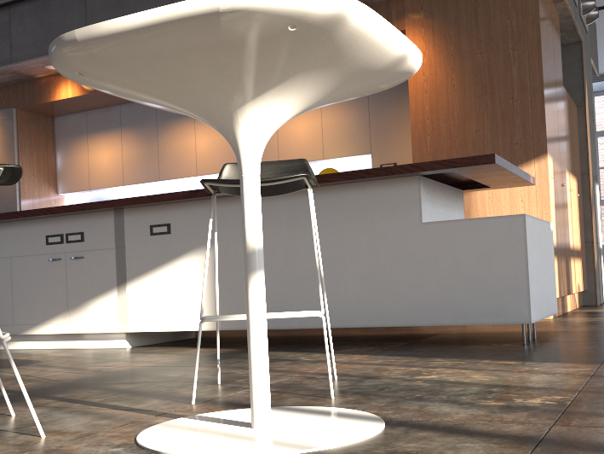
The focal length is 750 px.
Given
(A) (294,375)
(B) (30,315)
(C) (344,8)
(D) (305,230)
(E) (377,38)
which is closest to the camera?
(C) (344,8)

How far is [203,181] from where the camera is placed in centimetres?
244

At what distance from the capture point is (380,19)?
5.53ft

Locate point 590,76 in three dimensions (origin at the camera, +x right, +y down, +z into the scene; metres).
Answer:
(3.18, -1.65, 8.38)

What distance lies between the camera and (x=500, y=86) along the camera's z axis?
5977 millimetres

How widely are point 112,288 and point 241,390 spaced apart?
2.55 metres

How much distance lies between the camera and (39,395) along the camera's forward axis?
9.10 feet

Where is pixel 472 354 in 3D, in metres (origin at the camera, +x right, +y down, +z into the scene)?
(0.79, 0.59, 3.45)

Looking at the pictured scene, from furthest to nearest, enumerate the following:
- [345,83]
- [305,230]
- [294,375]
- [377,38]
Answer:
[305,230] → [294,375] → [345,83] → [377,38]

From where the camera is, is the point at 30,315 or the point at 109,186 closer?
the point at 30,315

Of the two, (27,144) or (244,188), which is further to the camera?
(27,144)

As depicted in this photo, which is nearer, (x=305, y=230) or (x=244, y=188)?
(x=244, y=188)

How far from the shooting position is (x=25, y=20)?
7.66 metres

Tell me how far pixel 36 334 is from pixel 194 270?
140cm

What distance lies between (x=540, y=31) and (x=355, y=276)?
288cm

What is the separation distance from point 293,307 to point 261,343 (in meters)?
2.47

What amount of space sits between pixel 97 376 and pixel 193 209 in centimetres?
160

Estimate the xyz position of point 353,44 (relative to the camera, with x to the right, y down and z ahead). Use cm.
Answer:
(11, -40, 170)

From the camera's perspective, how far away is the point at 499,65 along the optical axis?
599 centimetres

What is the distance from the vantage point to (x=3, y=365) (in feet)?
13.5

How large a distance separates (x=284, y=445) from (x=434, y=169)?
8.08 feet

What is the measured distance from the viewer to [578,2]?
7656mm

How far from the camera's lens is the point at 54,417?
224cm
